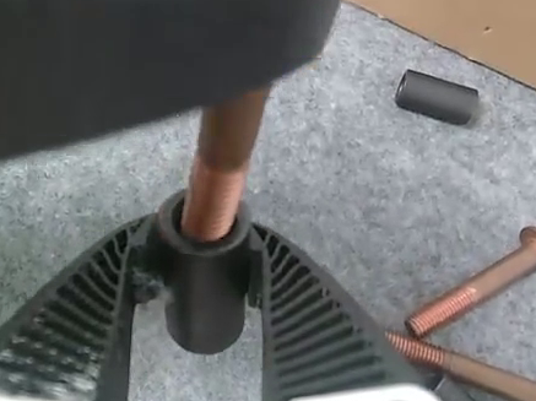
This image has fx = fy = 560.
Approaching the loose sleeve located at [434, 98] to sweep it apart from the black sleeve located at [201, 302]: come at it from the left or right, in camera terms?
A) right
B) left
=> B
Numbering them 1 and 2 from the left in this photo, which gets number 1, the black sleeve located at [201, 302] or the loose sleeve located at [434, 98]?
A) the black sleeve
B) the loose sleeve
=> A
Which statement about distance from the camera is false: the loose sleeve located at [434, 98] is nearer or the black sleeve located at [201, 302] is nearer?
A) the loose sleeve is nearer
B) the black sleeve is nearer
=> A
